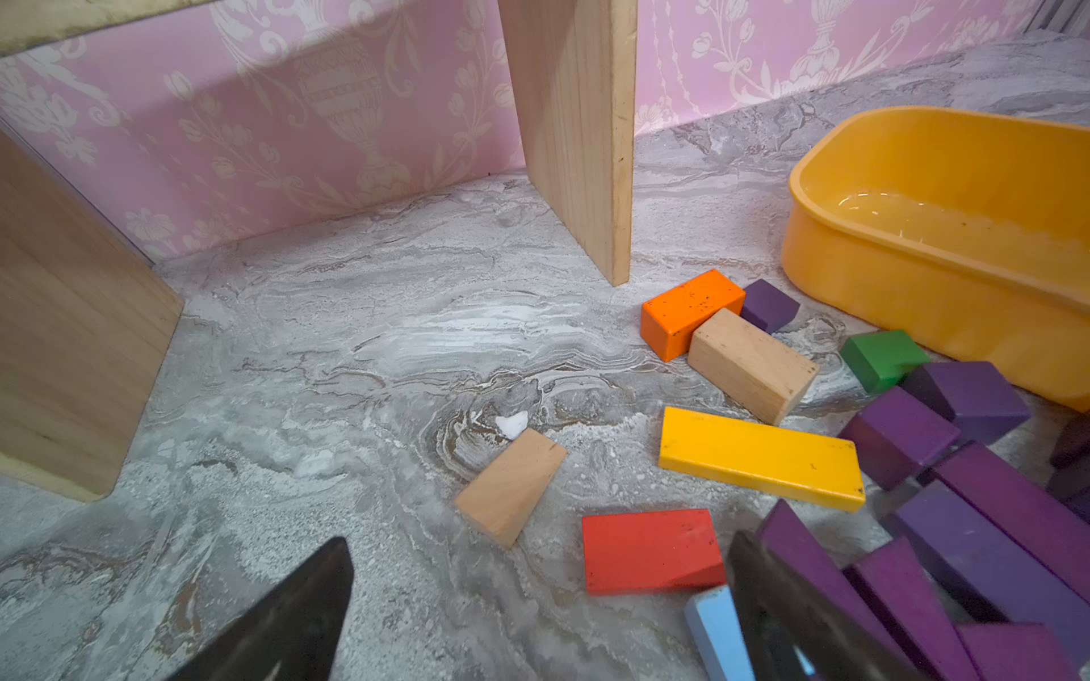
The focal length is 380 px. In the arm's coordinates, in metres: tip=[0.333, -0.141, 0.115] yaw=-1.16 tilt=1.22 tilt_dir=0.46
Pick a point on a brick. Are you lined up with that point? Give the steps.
Brick: at (902, 436)
Going straight down, the gripper lands at: (569, 623)
Offset right in the image ≈ 0.159 m
Offset up in the image ≈ 0.059 m
Image right, in the arm's axes = (cos(yaw), sin(yaw)) = (cos(-1.16), sin(-1.16)) = (0.399, -0.917)
Image up, in the arm's axes = (-sin(yaw), cos(yaw)) = (0.917, 0.399)
Move = offset right × image right + offset up × image up = 0.159 × (0.399, -0.917) + 0.059 × (0.917, 0.399) = (0.118, -0.122) m
Target = tip + move = (0.333, -0.141) + (0.118, -0.122) = (0.451, -0.263) m
Distance to move = √(0.118² + (-0.122)²) = 0.170 m
Lined up (within 0.02 m)? 0.170 ≥ 0.02, so no
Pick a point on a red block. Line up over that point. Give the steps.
Red block: at (645, 551)
Going straight down, the gripper lands at: (569, 623)
Offset right in the image ≈ 0.037 m
Offset up in the image ≈ 0.022 m
Image right, in the arm's axes = (cos(yaw), sin(yaw)) = (cos(-1.16), sin(-1.16)) = (0.399, -0.917)
Image up, in the arm's axes = (-sin(yaw), cos(yaw)) = (0.917, 0.399)
Move = offset right × image right + offset up × image up = 0.037 × (0.399, -0.917) + 0.022 × (0.917, 0.399) = (0.035, -0.025) m
Target = tip + move = (0.333, -0.141) + (0.035, -0.025) = (0.368, -0.166) m
Distance to move = √(0.035² + (-0.025)²) = 0.043 m
Already lined up (within 0.02 m)? 0.043 ≥ 0.02, so no
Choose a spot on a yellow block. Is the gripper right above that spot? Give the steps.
Yellow block: at (804, 466)
Going straight down, the gripper lands at: (569, 623)
Offset right in the image ≈ 0.119 m
Offset up in the image ≈ 0.055 m
Image right, in the arm's axes = (cos(yaw), sin(yaw)) = (cos(-1.16), sin(-1.16)) = (0.399, -0.917)
Image up, in the arm's axes = (-sin(yaw), cos(yaw)) = (0.917, 0.399)
Move = offset right × image right + offset up × image up = 0.119 × (0.399, -0.917) + 0.055 × (0.917, 0.399) = (0.098, -0.087) m
Target = tip + move = (0.333, -0.141) + (0.098, -0.087) = (0.431, -0.228) m
Distance to move = √(0.098² + (-0.087)²) = 0.131 m
Lined up (within 0.02 m)? 0.131 ≥ 0.02, so no
